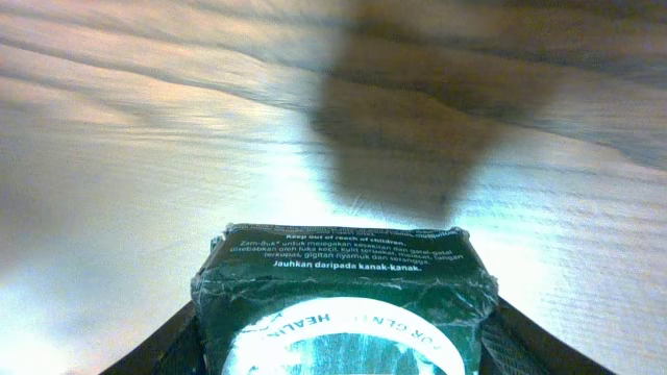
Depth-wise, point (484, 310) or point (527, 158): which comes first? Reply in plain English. Point (484, 310) is closer to the camera.
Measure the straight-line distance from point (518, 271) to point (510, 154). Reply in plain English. About 4.9 cm, straight-line.
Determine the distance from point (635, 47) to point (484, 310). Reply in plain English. Close to 7.3 cm.
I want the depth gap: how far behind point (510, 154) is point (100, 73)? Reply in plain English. Something like 3.5 cm.
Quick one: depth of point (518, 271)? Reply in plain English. That's 12.5 cm.
